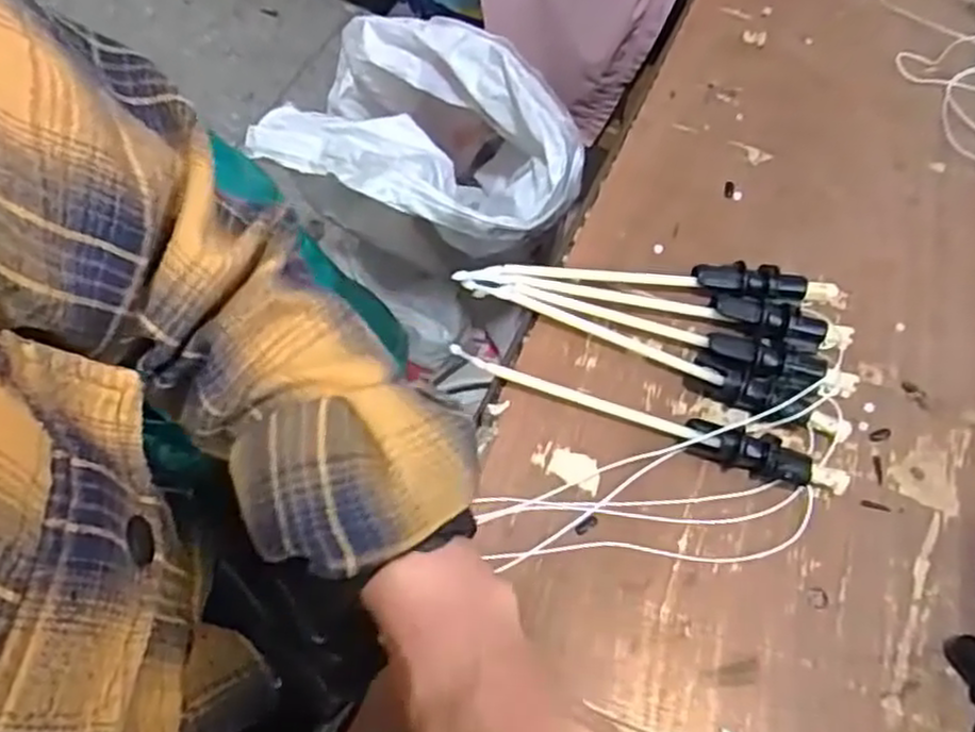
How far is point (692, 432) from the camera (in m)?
0.41
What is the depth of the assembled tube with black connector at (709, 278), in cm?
46.3
